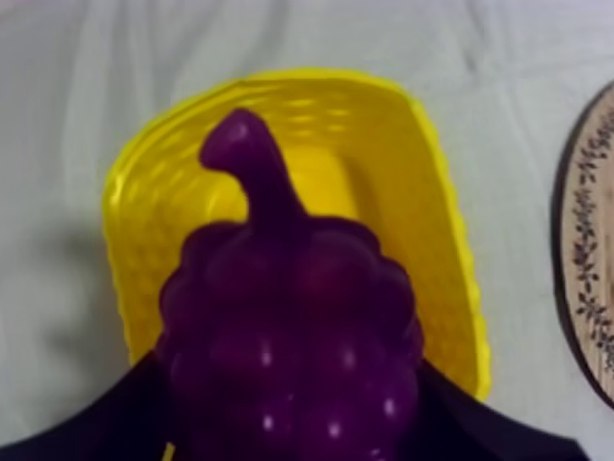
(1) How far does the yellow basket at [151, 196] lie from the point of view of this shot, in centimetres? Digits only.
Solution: 27.5
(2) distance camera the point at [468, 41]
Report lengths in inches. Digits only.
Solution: 13.6
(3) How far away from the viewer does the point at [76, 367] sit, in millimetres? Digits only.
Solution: 348
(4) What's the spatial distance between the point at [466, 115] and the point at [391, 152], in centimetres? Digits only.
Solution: 9.6
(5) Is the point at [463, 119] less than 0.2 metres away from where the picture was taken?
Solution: no
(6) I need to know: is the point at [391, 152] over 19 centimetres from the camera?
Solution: yes
